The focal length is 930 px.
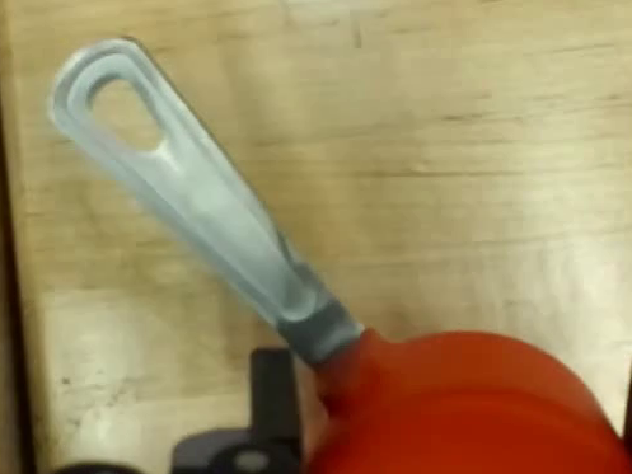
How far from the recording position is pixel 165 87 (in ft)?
0.556

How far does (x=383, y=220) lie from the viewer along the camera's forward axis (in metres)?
0.210

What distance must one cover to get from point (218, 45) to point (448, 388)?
0.109 metres

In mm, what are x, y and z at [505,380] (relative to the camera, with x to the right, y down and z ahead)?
(30, 23, 146)

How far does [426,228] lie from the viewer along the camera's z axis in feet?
0.686

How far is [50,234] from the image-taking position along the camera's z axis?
212 millimetres

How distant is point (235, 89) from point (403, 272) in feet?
0.186

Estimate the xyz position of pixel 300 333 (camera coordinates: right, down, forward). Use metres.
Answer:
(-0.003, 0.018, 0.174)

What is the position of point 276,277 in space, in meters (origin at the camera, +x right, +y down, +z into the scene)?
(-0.007, 0.008, 0.173)

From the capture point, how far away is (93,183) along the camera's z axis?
0.213 m

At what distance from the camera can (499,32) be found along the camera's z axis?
0.706ft

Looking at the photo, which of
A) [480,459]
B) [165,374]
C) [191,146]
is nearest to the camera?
[480,459]

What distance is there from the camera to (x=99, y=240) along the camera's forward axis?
211 millimetres

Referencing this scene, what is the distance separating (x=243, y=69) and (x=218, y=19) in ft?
0.043

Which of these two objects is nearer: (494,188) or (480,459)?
(480,459)

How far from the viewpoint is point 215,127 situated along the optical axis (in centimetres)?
21.4

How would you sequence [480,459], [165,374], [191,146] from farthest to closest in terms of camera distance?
[165,374] > [191,146] > [480,459]

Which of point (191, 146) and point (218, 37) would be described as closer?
point (191, 146)

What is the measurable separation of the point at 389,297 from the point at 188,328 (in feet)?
0.149

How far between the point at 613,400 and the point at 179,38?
0.127 meters

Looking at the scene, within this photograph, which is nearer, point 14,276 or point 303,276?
point 303,276

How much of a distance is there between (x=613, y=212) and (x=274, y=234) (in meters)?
0.081

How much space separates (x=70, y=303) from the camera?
0.209 meters
